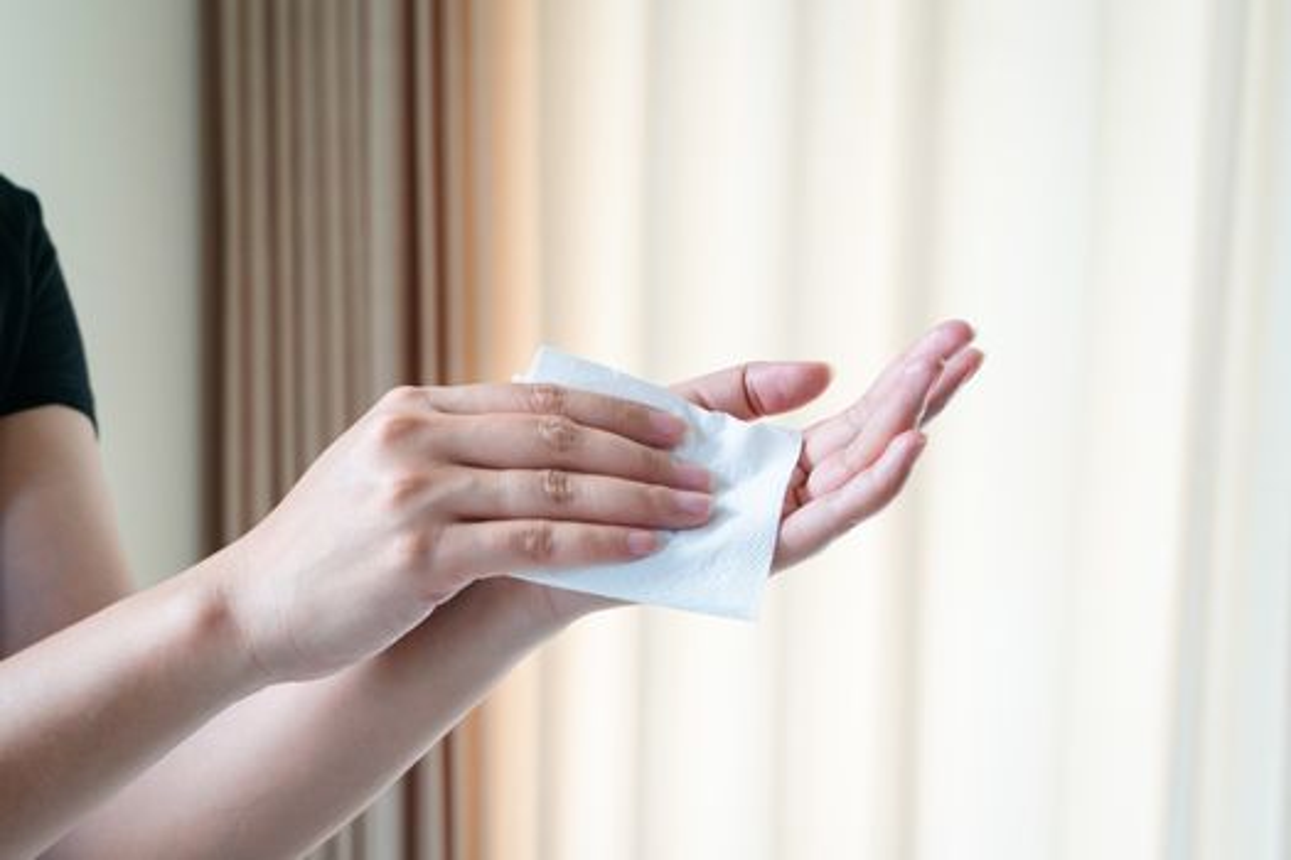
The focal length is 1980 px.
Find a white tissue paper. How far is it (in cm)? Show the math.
Position in the image: (736, 502)
Edges: (549, 347), (753, 617)
Size in the image = √((753 - 549)² + (617 - 347)²) = 338 px
Real size ≈ 12.5 cm
Distance from the camera = focal length × real size / size in the image = 1980 × 12.5 / 338 = 73.2 cm
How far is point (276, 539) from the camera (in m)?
0.678
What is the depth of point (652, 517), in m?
0.716
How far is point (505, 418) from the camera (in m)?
0.693
